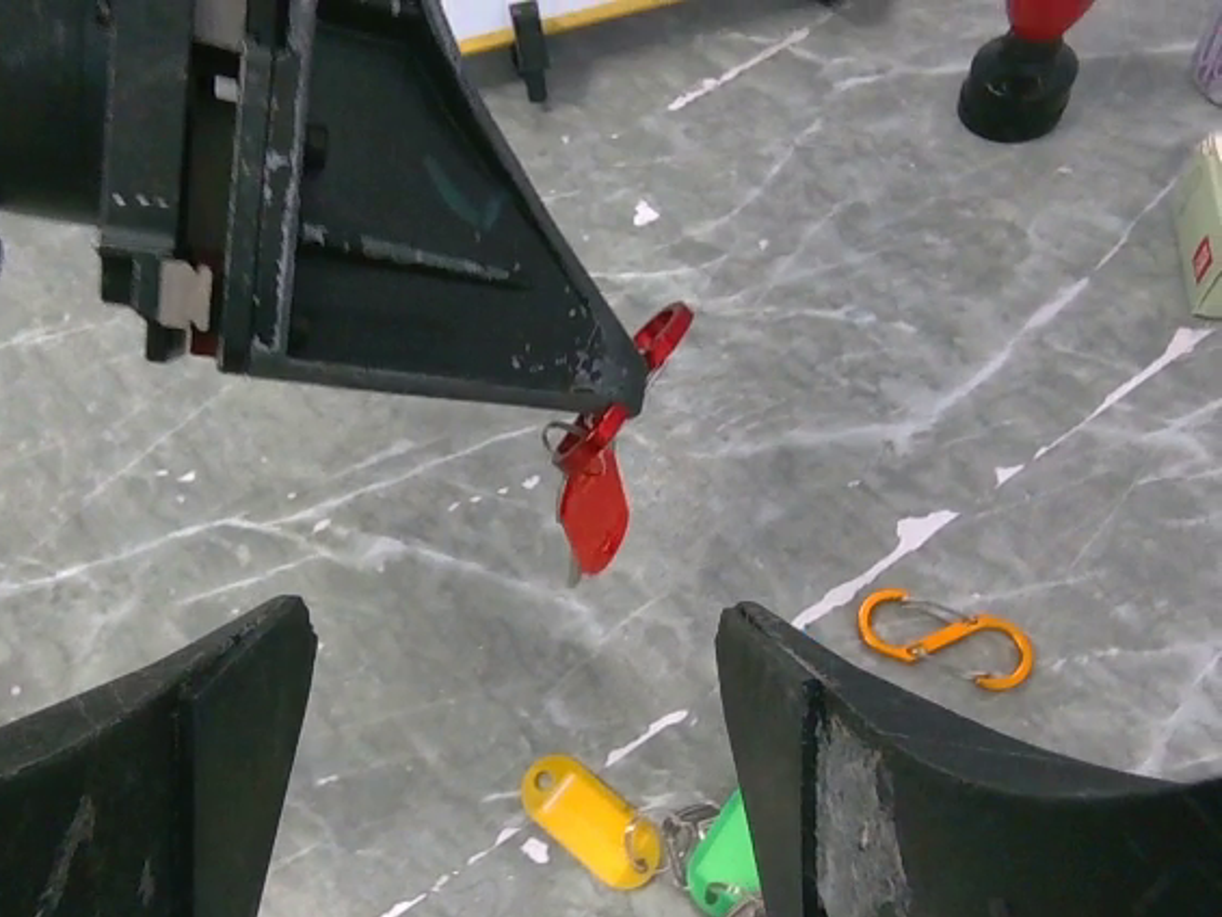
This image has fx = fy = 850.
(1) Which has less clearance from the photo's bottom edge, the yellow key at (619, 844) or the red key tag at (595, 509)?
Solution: The yellow key
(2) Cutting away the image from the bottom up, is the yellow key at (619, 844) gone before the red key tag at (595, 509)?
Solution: Yes
